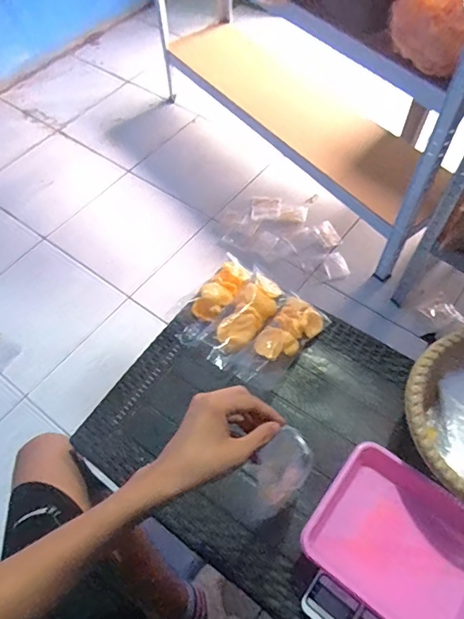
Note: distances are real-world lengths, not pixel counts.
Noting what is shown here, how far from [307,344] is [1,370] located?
955 millimetres

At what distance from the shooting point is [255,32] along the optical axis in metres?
1.958

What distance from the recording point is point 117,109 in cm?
204.5

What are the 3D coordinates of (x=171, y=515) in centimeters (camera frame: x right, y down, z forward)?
(-8.6, 29.2, 63.9)

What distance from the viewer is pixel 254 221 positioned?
1589 millimetres

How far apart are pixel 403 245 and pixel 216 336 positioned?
0.813 meters

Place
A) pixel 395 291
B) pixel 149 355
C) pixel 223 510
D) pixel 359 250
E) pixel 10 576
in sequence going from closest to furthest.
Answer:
pixel 10 576 → pixel 223 510 → pixel 149 355 → pixel 395 291 → pixel 359 250

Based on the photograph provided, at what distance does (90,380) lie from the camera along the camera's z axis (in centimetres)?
138.6

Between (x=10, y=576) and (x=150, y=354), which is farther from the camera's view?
(x=150, y=354)

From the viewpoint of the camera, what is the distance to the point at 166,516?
2.093 feet

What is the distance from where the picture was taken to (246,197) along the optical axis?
1731 mm

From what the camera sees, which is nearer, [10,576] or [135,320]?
[10,576]

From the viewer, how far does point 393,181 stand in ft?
5.406

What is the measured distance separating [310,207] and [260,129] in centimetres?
66.2

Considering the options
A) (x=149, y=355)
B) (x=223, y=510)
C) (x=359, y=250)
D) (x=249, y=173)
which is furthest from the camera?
(x=249, y=173)

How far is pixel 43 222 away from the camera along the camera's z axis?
1.660 meters

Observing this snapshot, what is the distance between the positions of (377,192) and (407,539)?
137.2cm

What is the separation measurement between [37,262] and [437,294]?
1320 mm

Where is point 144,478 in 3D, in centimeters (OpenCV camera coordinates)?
(-8.1, 15.7, 41.9)

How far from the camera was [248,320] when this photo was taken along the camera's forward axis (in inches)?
31.61

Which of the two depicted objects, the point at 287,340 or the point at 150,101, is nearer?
the point at 287,340

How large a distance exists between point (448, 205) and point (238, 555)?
2.785 feet

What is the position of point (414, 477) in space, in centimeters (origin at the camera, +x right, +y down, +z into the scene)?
(25.6, 23.5, 62.3)
